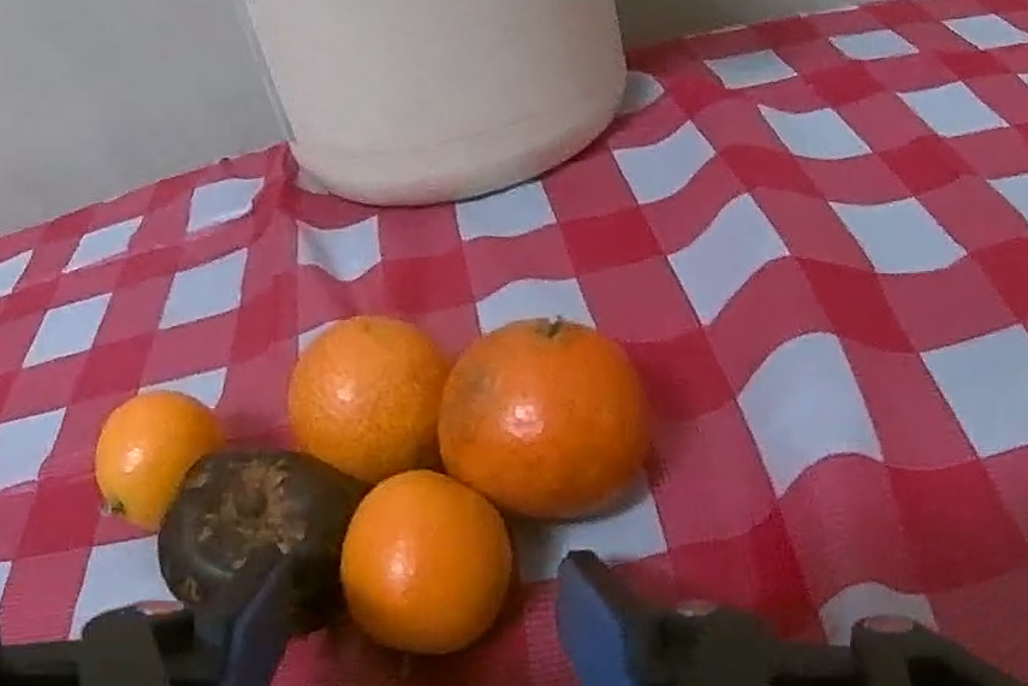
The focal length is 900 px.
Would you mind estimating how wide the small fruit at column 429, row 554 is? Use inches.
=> 1.2 in
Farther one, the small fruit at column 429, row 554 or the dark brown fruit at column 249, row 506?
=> the dark brown fruit
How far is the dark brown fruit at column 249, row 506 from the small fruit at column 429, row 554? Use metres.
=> 0.043 m
